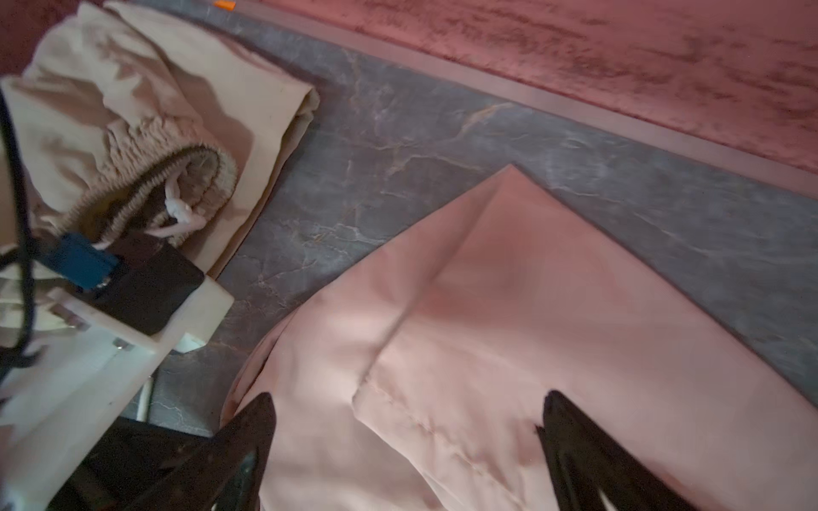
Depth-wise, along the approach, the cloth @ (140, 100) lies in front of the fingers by 16.6 centimeters.
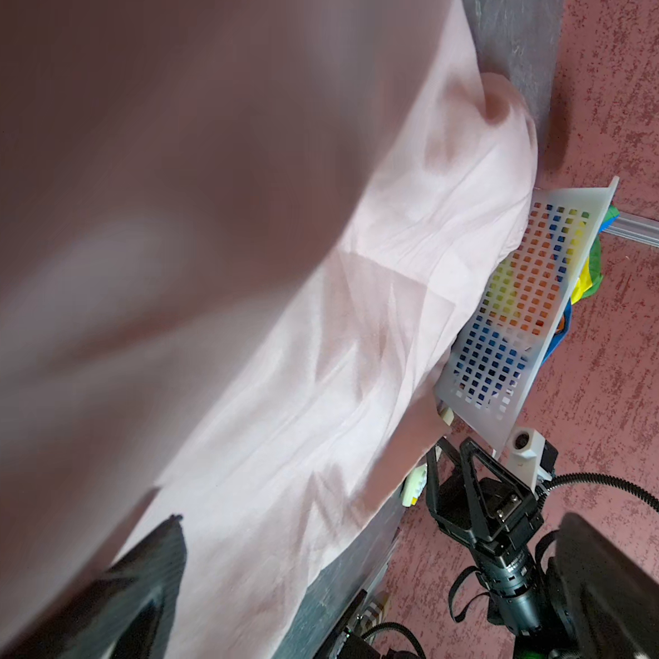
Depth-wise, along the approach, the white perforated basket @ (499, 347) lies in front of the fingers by 34.4 centimeters.
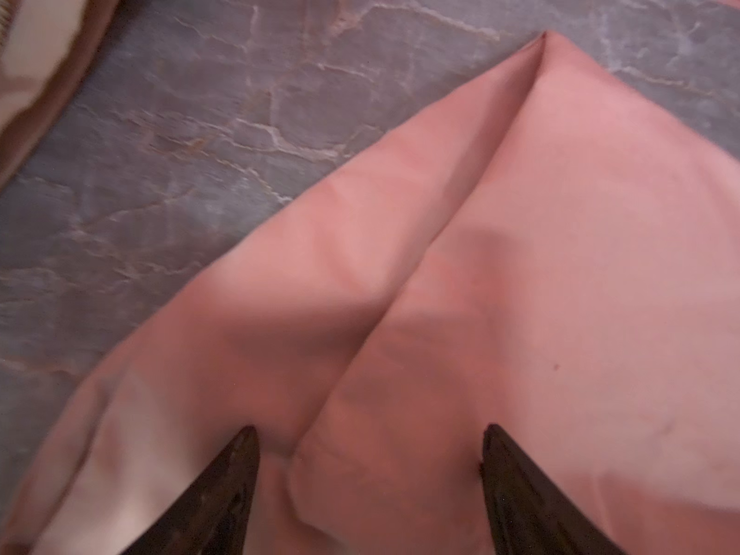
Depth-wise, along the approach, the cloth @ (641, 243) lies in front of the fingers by 4.1 centimeters.
